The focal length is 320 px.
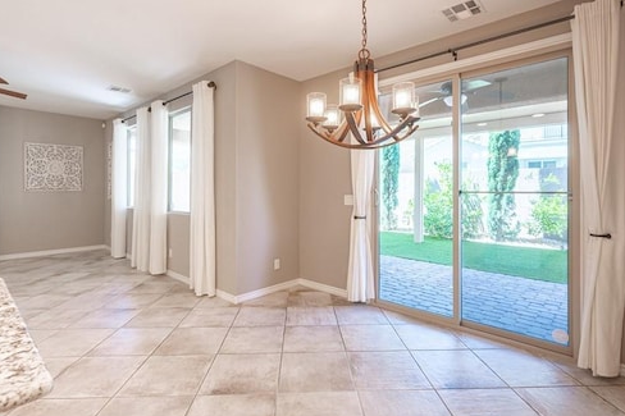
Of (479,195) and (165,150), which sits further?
(165,150)

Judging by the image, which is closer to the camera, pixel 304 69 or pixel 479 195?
pixel 479 195

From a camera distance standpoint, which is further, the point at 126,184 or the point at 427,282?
the point at 126,184

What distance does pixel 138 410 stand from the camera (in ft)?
6.51

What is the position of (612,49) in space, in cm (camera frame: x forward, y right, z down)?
(206, 201, -107)

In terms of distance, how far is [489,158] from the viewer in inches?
112

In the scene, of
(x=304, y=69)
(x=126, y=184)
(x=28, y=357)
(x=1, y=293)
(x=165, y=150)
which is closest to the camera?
(x=28, y=357)

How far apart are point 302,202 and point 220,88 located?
1742 millimetres

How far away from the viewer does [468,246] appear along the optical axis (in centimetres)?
303

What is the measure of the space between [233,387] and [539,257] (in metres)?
2.60

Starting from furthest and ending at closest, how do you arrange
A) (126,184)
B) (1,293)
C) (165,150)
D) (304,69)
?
(126,184) → (165,150) → (304,69) → (1,293)

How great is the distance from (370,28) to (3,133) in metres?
6.66

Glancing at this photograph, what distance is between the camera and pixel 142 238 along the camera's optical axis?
5.04 m

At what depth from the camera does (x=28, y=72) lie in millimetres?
3987

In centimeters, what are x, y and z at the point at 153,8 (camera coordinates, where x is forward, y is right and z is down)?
(253, -130, -163)

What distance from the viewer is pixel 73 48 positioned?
3291mm

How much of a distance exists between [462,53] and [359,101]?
1789 mm

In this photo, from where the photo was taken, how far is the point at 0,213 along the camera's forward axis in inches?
226

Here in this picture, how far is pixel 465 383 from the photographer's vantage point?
2.22 metres

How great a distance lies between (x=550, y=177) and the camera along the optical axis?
2577 millimetres

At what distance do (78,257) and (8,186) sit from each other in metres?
1.74

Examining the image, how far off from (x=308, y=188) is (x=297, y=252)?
0.88 m

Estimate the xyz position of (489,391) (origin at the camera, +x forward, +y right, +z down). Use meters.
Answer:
(2.14, 1.15, 1.18)
